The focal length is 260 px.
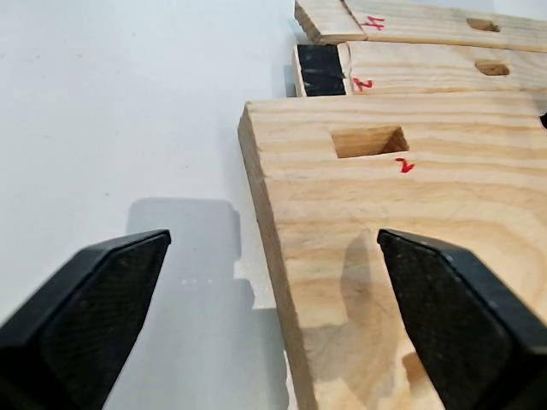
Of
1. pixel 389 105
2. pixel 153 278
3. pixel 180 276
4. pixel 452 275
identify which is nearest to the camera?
pixel 452 275

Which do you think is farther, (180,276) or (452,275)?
(180,276)

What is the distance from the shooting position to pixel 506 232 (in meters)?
0.118

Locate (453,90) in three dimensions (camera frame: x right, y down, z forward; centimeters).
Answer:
(10.3, -7.5, 14.9)

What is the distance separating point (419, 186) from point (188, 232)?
0.349 feet

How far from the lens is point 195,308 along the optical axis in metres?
0.105

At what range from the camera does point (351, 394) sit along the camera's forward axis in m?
0.084

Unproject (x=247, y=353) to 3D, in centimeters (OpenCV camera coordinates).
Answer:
(-1.0, 5.3, 10.3)

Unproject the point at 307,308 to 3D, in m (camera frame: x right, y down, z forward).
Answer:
(0.012, 0.031, 0.092)

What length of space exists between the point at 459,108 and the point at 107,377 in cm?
19.1

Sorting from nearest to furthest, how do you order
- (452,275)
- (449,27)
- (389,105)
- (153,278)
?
(452,275)
(153,278)
(389,105)
(449,27)

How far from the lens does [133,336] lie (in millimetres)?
78

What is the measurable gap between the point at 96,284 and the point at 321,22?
0.167 m

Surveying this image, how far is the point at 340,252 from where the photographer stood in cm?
10.2

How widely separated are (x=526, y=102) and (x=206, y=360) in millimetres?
223

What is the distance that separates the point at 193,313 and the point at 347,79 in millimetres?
136

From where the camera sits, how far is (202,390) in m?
0.096

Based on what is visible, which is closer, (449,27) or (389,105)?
(389,105)

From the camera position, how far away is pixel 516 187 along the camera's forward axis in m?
0.128

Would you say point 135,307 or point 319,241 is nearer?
point 135,307

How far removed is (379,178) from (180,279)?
9.7 centimetres

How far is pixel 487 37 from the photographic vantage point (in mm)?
175

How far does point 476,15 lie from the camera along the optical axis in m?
0.182
